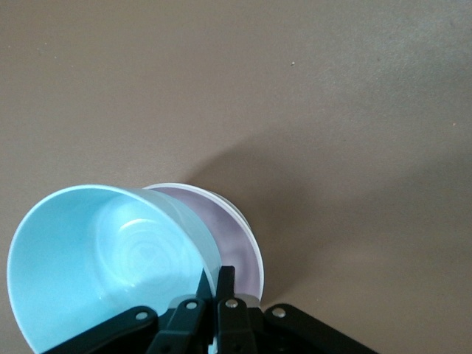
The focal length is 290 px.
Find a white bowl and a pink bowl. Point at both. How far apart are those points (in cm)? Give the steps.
White bowl: at (225, 203), depth: about 21.0 cm
Pink bowl: at (234, 237), depth: about 21.9 cm
Gap in the image plane: about 2.8 cm
Depth gap = 21.9 - 21.0 = 0.9 cm
Straight-line distance = sqrt(gap in the image plane^2 + depth gap^2) = sqrt(2.8^2 + 0.9^2) = 2.9 cm
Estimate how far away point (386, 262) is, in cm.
20.7
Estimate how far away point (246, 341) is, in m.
0.09
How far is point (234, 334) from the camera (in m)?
0.09
